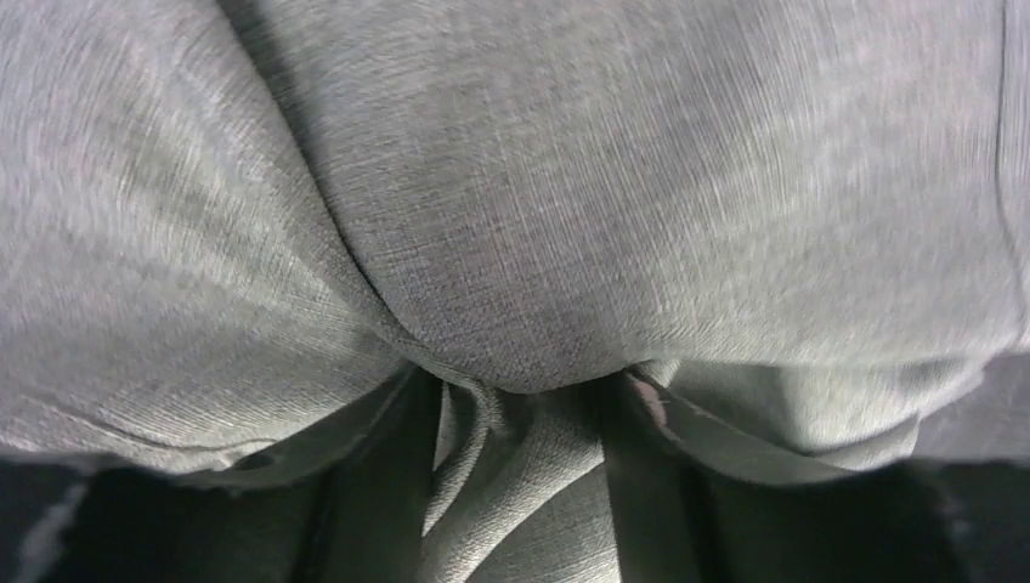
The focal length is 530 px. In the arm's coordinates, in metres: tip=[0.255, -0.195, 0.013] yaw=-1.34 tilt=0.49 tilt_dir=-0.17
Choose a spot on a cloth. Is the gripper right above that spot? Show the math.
Cloth: pixel (531, 194)
Where the gripper would land: (516, 358)
Offset right in the picture ≈ -0.001 m
Offset up in the picture ≈ 0.053 m
Picture right, in the arm's axes = (cos(yaw), sin(yaw)) = (cos(-1.34), sin(-1.34)) = (0.229, -0.973)
Picture up, in the arm's axes = (-sin(yaw), cos(yaw)) = (0.973, 0.229)
Move = offset right × picture right + offset up × picture up = -0.001 × (0.229, -0.973) + 0.053 × (0.973, 0.229) = (0.051, 0.013) m
Goal = tip + move = (0.255, -0.195) + (0.051, 0.013) = (0.306, -0.182) m
Length of the move = √(0.051² + 0.013²) = 0.053 m
Lined up (within 0.02 m)? 0.053 ≥ 0.02, so no
